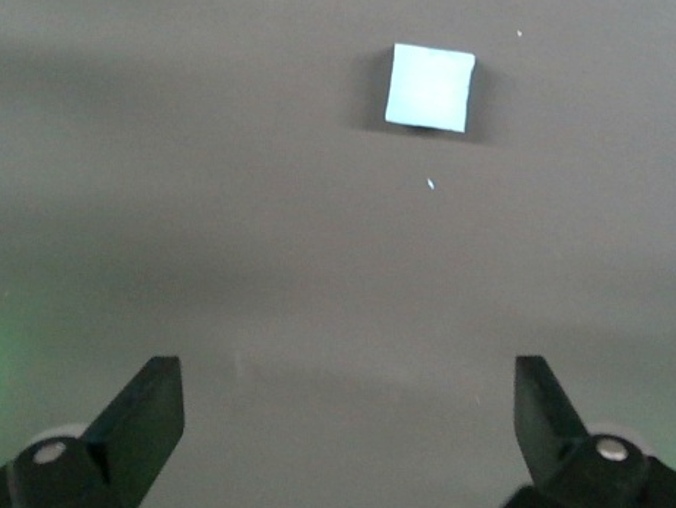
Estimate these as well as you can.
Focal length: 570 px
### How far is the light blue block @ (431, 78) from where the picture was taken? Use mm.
Around 454 millimetres.

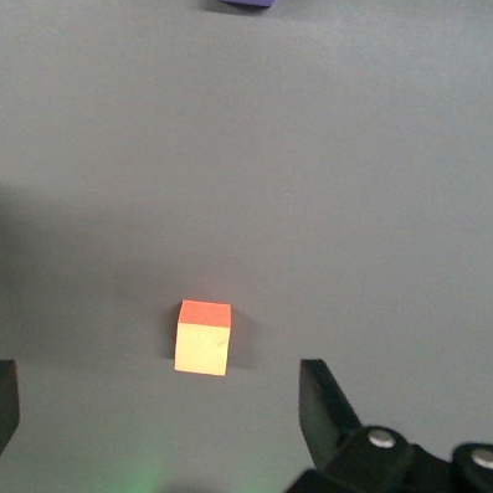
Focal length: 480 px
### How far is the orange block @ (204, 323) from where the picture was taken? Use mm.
Around 557 millimetres.

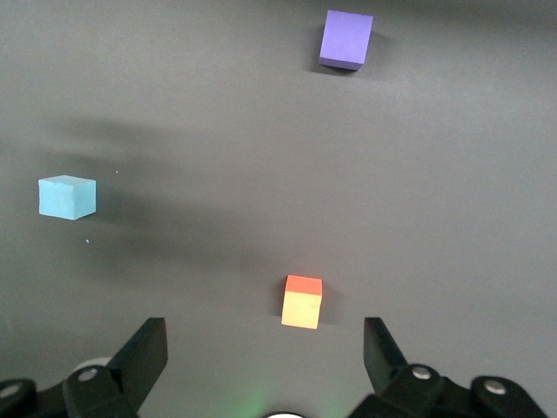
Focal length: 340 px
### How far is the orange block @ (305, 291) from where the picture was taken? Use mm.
Around 555 millimetres.

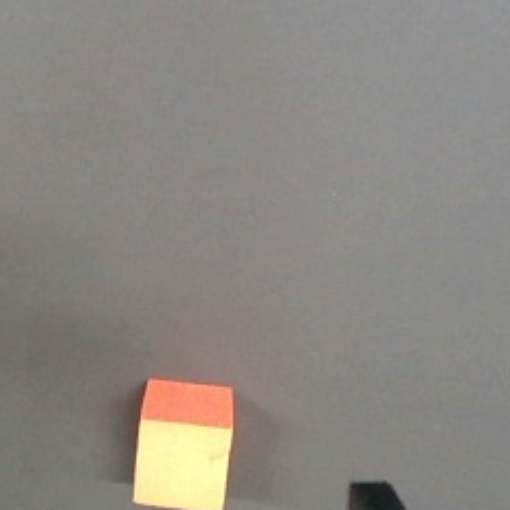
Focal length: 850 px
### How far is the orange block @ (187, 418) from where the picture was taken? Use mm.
Around 560 millimetres.

